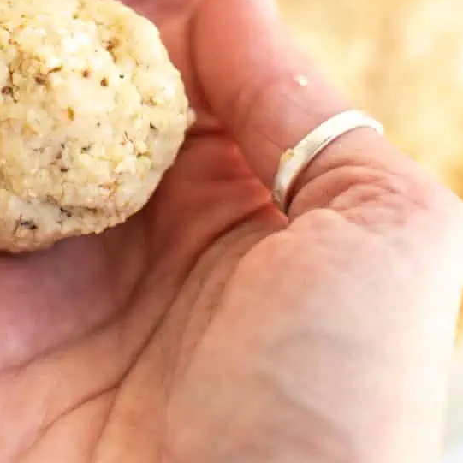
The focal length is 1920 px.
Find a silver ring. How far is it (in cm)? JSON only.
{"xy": [311, 151], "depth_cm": 29.8}
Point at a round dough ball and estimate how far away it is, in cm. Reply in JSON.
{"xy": [38, 115], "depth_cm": 29.6}
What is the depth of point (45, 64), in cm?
29.6
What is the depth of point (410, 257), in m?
0.276
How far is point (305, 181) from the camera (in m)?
0.298
